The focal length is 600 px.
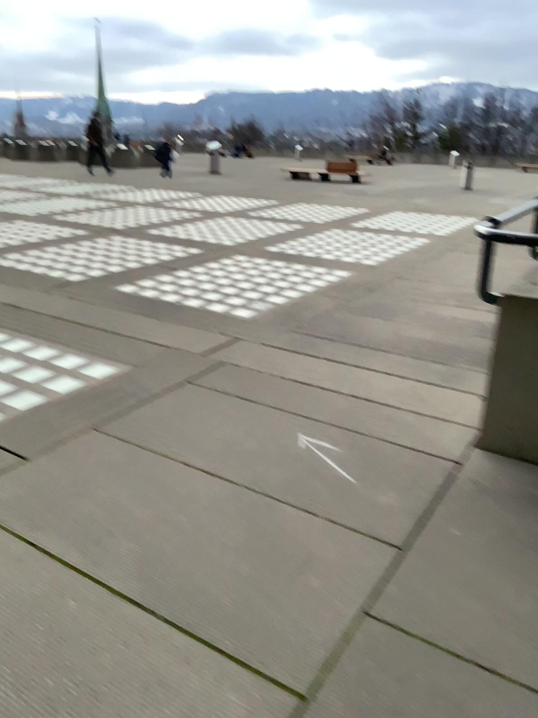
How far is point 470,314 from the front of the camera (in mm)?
4820

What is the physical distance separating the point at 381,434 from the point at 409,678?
1.48 meters

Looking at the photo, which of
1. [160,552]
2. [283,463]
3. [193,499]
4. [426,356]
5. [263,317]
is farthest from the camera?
[263,317]

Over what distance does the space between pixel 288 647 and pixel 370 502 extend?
2.76ft

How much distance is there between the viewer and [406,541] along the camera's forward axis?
2223 millimetres

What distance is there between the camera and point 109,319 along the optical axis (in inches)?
173

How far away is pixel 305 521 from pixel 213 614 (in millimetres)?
599

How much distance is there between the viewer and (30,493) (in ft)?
8.14

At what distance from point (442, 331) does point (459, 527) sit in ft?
7.73

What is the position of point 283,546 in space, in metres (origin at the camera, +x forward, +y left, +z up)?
(2.20, -0.06, -0.72)

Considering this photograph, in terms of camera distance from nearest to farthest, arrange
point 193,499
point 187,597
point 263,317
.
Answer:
point 187,597
point 193,499
point 263,317

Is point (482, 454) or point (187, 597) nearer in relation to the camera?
point (187, 597)

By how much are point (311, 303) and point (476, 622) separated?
334cm

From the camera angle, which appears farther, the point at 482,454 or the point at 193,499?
the point at 482,454

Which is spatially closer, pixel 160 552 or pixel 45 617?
pixel 45 617

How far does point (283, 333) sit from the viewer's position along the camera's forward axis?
171 inches

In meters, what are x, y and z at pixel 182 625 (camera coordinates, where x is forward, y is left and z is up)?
(1.84, 0.26, -0.84)

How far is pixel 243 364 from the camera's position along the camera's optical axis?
3844 mm

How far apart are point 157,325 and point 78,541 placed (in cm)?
234

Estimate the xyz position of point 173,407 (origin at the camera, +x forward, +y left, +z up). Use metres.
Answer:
(3.30, 0.52, -0.31)

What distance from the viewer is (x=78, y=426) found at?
9.92 ft

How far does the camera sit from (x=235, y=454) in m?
2.82

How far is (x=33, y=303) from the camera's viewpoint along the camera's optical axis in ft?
15.0
